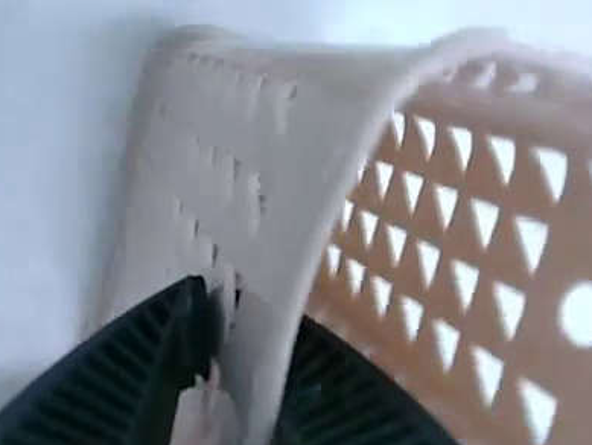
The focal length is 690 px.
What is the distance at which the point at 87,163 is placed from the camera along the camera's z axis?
0.817 feet

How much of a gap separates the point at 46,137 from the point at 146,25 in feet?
0.184

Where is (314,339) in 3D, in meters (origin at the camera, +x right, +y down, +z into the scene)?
(0.003, 0.019, 0.113)

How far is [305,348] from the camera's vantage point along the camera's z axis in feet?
0.363

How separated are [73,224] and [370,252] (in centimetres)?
10.8

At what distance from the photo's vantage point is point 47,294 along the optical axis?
0.247m

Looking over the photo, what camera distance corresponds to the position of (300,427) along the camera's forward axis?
9.3 cm

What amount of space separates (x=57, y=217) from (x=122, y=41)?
69 millimetres

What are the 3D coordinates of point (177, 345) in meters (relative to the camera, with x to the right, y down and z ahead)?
(-0.020, 0.020, 0.115)

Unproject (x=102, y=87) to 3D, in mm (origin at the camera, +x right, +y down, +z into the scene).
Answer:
(-71, -50, 248)

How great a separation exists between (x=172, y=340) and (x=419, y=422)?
42 mm

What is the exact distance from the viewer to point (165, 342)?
0.110m

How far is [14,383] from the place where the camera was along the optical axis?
0.245 meters

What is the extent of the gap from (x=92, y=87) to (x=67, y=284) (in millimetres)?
73

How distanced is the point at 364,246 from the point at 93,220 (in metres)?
0.100

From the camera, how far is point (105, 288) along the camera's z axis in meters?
0.256

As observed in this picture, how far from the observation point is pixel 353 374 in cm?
10.4

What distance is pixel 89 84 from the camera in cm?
24.6
